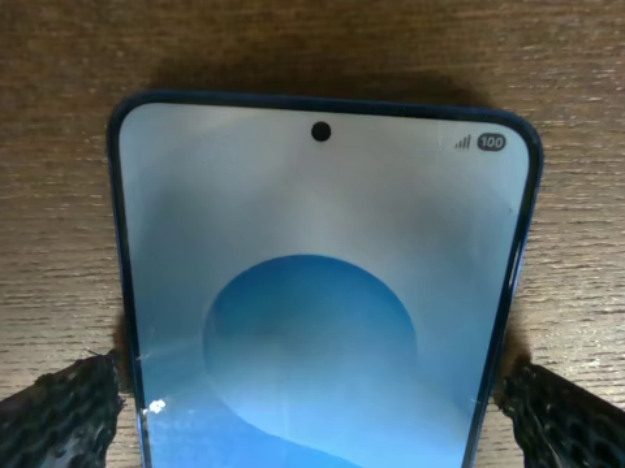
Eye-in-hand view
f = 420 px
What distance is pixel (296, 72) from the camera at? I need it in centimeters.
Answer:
7.9
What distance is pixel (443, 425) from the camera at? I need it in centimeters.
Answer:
9.4
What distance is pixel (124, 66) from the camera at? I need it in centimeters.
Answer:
8.0
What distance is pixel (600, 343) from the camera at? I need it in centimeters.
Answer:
9.3
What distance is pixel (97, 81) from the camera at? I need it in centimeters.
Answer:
8.2
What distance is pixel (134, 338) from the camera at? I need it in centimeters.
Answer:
9.0
